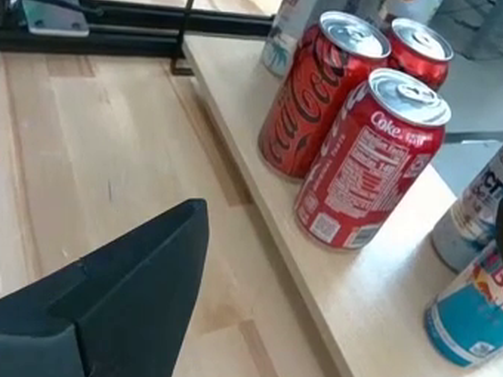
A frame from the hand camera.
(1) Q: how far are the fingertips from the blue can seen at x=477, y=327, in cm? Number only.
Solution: 22.7
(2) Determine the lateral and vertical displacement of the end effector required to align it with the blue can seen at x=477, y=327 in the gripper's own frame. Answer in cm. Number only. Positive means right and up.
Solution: [8.7, -15.5]
